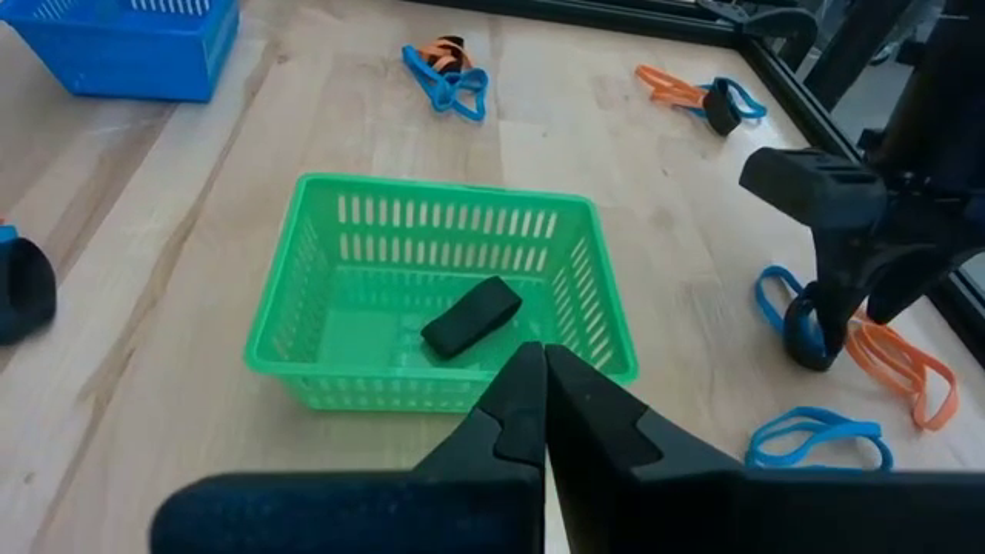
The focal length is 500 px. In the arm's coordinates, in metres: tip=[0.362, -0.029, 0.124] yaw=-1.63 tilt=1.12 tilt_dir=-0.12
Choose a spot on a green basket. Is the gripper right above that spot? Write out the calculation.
Green basket: pixel (340, 377)
Spot straight below the gripper: (477, 540)
Gap right in the picture ≈ -0.058 m
Gap up in the picture ≈ 0.038 m
Picture right, in the arm's axes = (cos(yaw), sin(yaw)) = (cos(-1.63), sin(-1.63)) = (-0.059, -0.998)
Picture up, in the arm's axes = (-sin(yaw), cos(yaw)) = (0.998, -0.059)
Move = gap right * picture right + gap up * picture up = -0.058 * (-0.059, -0.998) + 0.038 * (0.998, -0.059) = (0.041, 0.056) m
Goal = tip + move = (0.362, -0.029) + (0.041, 0.056) = (0.403, 0.027) m
Distance to move = sqrt(0.041^2 + 0.056^2) = 0.069 m
Lined up (within 0.02 m)? 0.069 >= 0.02, so no
